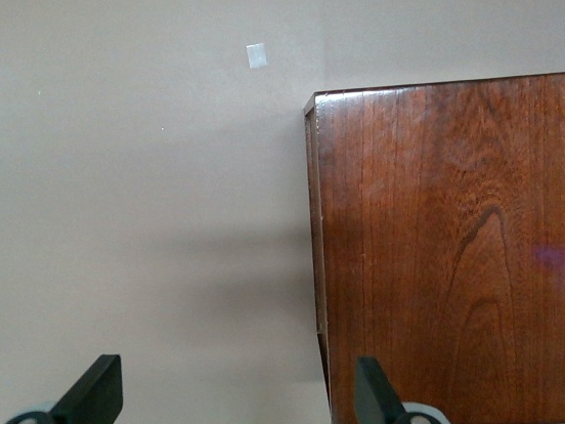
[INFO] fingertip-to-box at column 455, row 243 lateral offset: Right by 19 cm
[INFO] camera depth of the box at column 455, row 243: 36 cm
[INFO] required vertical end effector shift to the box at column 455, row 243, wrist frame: Up by 2 cm
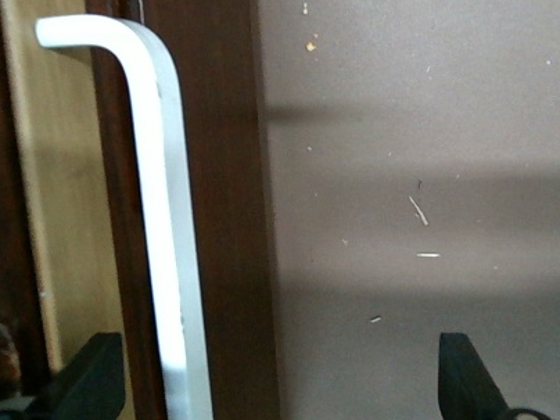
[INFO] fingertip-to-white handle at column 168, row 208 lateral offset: Left by 3 cm
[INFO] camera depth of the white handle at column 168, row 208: 13 cm
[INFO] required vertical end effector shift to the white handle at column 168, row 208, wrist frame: Up by 5 cm
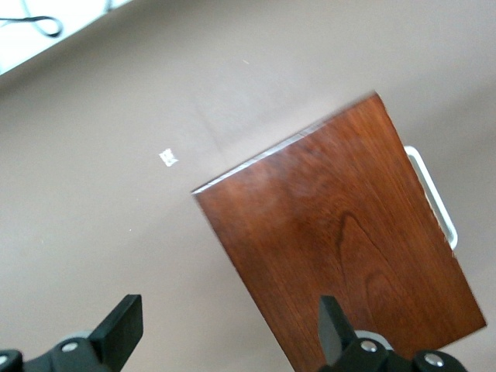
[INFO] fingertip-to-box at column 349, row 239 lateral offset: Right by 13 cm
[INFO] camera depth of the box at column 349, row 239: 38 cm
